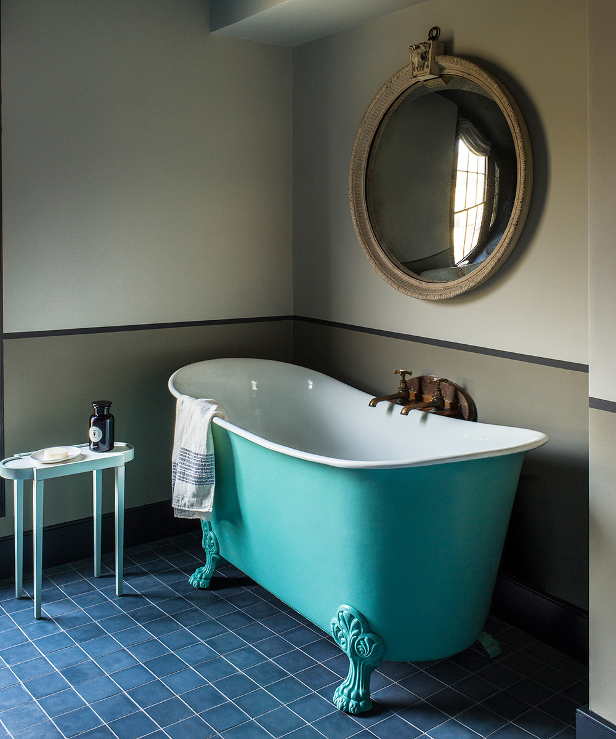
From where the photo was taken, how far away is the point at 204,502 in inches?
93.6

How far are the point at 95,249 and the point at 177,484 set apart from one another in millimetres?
1022

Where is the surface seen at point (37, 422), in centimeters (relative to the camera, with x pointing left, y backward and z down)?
(105, -272, 21)

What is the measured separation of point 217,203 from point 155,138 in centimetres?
38

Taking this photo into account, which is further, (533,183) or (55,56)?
(55,56)

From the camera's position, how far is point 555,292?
2174mm

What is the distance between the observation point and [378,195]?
9.11ft

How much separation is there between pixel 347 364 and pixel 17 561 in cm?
152

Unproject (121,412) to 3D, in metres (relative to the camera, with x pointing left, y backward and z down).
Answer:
(0.78, -2.92, 0.18)

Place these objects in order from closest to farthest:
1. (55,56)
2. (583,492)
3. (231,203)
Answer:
(583,492) < (55,56) < (231,203)

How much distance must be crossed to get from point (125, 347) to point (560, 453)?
1743 millimetres

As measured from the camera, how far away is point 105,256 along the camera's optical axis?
111 inches

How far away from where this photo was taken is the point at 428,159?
8.38 feet

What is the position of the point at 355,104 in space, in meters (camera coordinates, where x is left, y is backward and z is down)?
(-0.20, -2.88, -1.09)

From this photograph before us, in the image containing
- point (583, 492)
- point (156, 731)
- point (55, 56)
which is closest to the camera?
point (156, 731)

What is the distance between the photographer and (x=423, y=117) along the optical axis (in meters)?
2.54

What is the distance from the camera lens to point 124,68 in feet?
9.07

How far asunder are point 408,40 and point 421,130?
335mm

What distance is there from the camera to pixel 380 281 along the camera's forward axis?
9.35 ft

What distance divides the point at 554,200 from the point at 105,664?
197 cm

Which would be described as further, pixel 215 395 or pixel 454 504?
pixel 215 395

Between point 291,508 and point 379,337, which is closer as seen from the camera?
point 291,508

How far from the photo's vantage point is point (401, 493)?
5.97 ft
